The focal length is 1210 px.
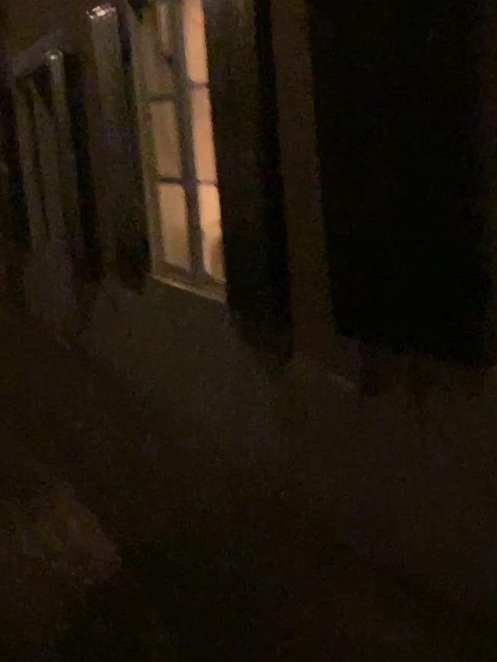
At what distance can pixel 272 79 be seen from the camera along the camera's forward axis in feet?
14.4

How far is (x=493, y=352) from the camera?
134 inches

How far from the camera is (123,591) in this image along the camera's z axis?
4.19 metres

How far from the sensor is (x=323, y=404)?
4383mm

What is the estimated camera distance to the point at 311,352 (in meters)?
4.33

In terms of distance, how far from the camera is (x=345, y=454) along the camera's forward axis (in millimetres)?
4255

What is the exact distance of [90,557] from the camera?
458 centimetres

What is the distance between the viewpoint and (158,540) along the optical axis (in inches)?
185
